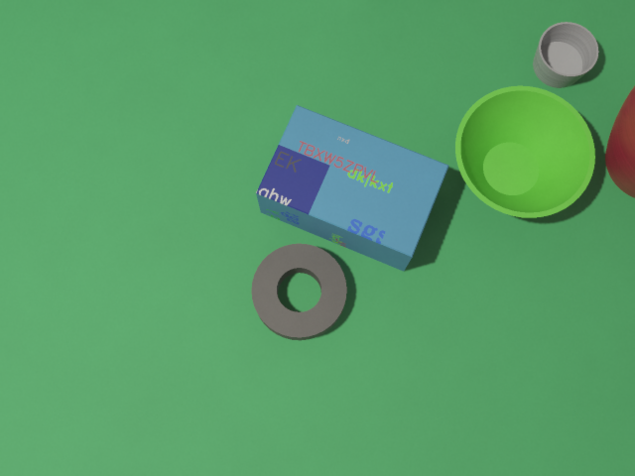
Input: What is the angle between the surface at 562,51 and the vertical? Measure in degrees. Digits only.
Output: 90
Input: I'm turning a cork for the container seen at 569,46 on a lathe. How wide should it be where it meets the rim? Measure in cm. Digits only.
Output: 4.2
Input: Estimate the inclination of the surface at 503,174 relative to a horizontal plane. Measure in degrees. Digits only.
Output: 0
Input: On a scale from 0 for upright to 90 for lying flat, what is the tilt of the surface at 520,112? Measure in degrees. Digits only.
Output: 32
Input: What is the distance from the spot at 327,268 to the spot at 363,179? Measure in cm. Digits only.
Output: 6.9
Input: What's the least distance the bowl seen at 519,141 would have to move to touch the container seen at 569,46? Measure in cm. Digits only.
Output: 2.9
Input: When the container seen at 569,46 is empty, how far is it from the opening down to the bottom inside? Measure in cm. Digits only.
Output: 2.3
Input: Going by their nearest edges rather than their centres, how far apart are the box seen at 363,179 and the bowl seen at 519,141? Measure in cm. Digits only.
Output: 0.8
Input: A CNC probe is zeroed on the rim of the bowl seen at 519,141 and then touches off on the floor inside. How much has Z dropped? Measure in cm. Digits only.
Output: 4.0
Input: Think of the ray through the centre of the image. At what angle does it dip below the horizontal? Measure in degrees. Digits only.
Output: 76
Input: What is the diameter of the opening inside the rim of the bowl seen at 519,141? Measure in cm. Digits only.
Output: 9.2
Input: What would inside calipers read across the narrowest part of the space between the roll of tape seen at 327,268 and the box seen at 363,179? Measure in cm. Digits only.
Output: 1.2
